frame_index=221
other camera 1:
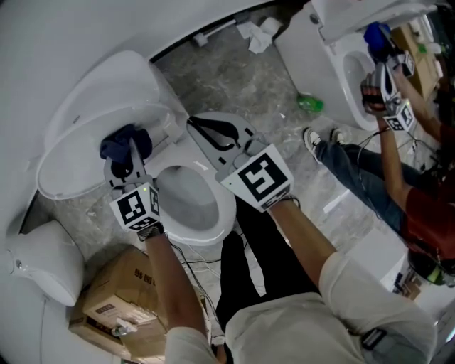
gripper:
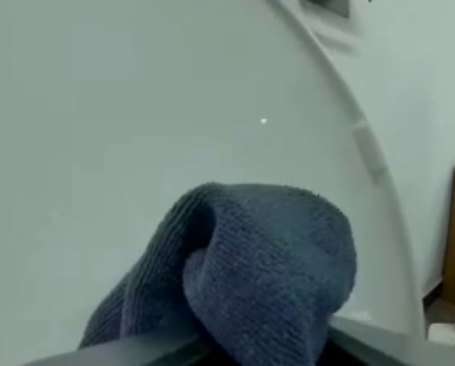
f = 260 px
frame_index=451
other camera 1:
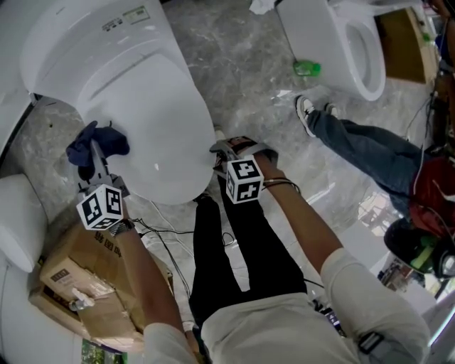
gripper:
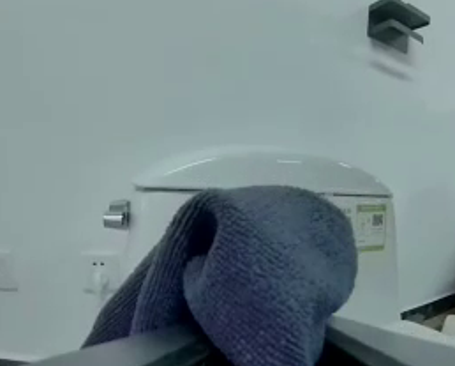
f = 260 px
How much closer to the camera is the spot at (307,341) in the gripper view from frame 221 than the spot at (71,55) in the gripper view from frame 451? 42.4 centimetres
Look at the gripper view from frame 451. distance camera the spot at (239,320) about 7.0 centimetres
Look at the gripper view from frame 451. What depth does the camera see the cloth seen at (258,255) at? about 7.4 centimetres
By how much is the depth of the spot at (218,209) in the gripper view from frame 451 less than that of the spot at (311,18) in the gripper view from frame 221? 39.0 centimetres
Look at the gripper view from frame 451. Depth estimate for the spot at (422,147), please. about 72.3 centimetres
